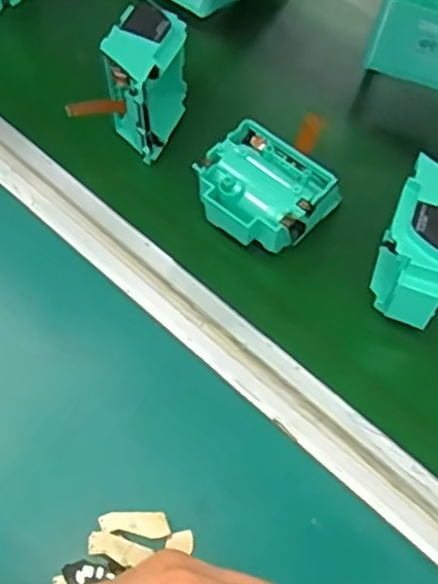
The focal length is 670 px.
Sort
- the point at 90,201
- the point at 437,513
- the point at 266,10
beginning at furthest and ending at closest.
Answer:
1. the point at 266,10
2. the point at 90,201
3. the point at 437,513

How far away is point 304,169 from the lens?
1.427 ft

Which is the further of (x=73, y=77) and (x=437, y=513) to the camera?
(x=73, y=77)

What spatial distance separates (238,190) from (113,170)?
0.114m

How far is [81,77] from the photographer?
524mm

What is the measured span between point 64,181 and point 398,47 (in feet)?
0.820

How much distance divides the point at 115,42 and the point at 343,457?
0.937ft

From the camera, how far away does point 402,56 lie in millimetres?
491

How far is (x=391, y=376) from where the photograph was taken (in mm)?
414

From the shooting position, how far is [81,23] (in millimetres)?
534

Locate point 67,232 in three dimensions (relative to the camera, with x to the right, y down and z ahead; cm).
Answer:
(-9.9, -3.8, 44.3)

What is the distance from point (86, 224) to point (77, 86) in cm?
13.6

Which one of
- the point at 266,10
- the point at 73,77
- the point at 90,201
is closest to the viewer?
the point at 90,201

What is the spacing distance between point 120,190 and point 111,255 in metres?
0.075

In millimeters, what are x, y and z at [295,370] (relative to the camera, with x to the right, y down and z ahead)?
(45, 47, 396)

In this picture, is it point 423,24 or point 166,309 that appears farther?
point 423,24

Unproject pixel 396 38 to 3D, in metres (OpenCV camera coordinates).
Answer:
(0.123, -0.174, 0.488)

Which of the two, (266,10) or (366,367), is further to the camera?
(266,10)

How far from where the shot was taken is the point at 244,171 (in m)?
0.433

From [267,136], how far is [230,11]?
0.599ft

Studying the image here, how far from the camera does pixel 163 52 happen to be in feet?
1.415

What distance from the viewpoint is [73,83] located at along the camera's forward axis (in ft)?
1.724

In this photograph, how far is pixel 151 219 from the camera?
1.562 ft
